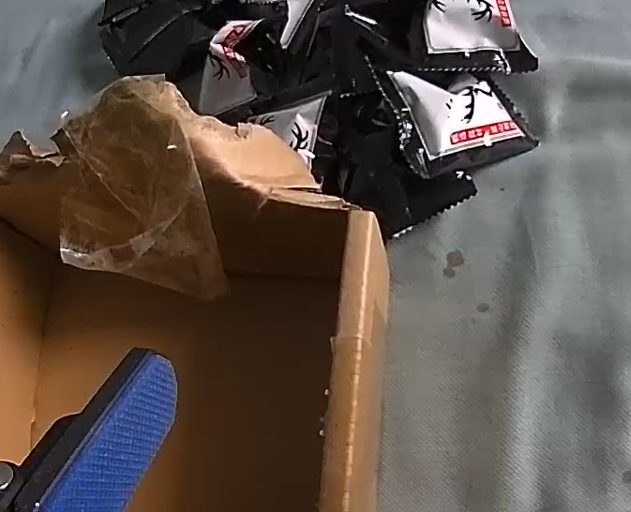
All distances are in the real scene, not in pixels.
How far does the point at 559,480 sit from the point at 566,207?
11.2 cm

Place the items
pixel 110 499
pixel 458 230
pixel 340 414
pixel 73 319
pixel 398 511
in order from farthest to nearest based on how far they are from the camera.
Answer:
1. pixel 73 319
2. pixel 458 230
3. pixel 398 511
4. pixel 340 414
5. pixel 110 499

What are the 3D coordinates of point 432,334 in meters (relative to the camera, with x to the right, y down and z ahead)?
(0.046, 0.032, 0.226)

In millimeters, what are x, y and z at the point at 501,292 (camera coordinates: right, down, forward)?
(73, 15, 222)

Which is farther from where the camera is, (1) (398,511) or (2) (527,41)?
(2) (527,41)

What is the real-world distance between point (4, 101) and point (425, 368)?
11.46 inches

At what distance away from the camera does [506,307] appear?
0.22m

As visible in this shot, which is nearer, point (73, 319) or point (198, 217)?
point (198, 217)

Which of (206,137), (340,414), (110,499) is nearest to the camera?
(110,499)

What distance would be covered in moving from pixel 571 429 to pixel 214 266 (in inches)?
5.76

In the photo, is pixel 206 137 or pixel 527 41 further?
pixel 527 41

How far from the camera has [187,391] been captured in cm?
23.9

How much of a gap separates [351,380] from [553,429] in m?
0.10

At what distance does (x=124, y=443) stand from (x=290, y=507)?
133 millimetres

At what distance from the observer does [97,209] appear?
0.627 ft

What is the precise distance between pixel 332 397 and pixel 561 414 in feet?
0.34

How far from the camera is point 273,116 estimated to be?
0.812ft

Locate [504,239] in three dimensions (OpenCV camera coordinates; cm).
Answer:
(7.7, -0.6, 22.8)

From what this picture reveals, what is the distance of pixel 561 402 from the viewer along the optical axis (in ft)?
0.66

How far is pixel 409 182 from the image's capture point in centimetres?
22.2

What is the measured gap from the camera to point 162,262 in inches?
7.84

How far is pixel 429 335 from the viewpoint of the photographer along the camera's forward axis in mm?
226

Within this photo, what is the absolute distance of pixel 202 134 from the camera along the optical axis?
0.18 m
